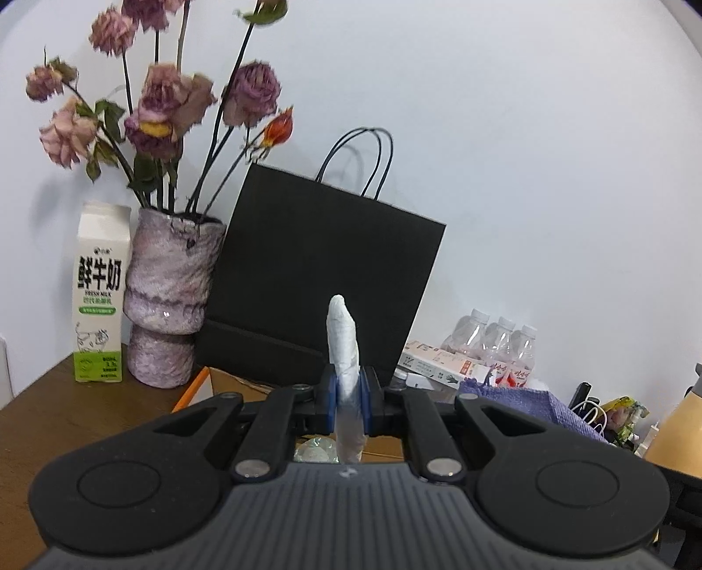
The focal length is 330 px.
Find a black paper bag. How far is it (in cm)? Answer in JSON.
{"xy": [303, 242], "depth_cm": 38.1}
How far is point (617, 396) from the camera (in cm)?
67.0
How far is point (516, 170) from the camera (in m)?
0.501
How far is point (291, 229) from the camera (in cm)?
37.7
